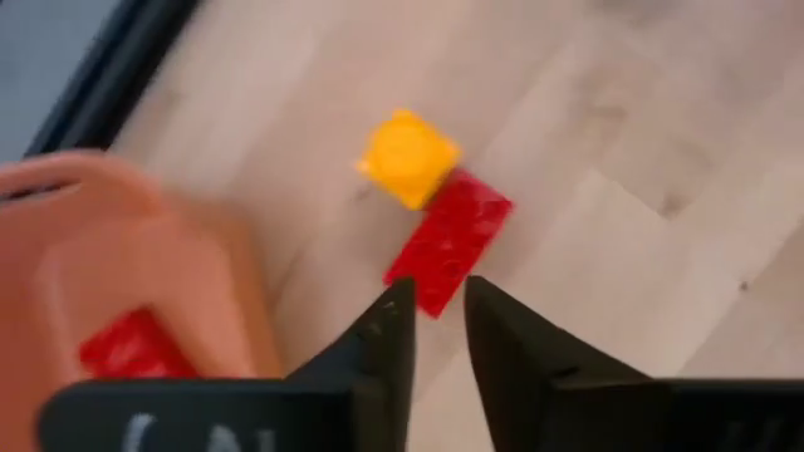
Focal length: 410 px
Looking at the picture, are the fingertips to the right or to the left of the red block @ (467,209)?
left
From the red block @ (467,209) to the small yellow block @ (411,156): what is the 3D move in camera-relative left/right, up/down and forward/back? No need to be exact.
left: 24 millimetres, up: 19 millimetres, back: 14 millimetres
